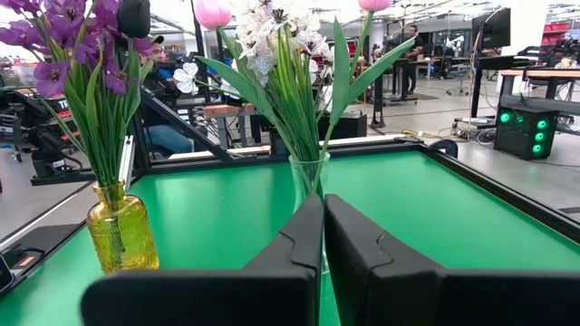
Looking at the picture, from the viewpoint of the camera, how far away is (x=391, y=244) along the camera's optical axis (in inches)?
2.65

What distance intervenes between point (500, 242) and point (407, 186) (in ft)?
0.637

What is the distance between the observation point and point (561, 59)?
281.9cm

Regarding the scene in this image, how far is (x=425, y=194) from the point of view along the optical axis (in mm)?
526

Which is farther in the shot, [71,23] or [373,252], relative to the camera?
[71,23]

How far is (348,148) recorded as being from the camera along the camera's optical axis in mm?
791

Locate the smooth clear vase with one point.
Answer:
(308, 182)

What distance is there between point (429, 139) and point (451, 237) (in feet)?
1.367

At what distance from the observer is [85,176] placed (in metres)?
0.755

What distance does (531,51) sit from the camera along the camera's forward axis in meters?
3.089

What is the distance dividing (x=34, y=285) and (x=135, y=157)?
1.305ft

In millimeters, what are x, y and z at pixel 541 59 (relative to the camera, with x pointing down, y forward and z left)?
(-1047, 3001, -2617)

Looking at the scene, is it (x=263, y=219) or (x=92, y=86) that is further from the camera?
(x=263, y=219)

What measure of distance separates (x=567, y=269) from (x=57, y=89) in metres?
0.560

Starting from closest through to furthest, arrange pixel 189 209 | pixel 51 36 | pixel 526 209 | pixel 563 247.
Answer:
pixel 51 36
pixel 563 247
pixel 526 209
pixel 189 209

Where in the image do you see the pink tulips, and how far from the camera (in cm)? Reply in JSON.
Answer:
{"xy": [215, 14], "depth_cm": 25.5}

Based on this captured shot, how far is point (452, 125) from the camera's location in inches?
152.58

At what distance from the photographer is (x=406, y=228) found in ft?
1.401

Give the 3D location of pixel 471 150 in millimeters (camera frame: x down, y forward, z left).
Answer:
(-106, 3148, -1983)
